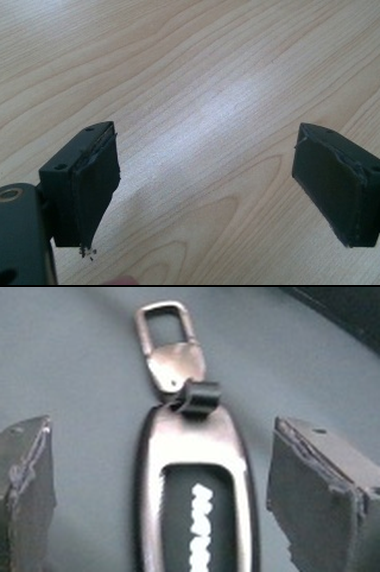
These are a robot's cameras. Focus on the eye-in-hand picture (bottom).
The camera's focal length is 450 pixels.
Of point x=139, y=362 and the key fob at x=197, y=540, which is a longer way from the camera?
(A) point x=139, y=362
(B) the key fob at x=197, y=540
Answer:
A
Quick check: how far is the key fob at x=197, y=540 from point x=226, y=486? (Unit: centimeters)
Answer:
2.1 cm
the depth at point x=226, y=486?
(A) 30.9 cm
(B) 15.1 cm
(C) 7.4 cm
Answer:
B
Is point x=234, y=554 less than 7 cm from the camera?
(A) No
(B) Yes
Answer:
A
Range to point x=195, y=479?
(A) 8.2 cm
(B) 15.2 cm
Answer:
B
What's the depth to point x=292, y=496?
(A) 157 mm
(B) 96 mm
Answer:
B
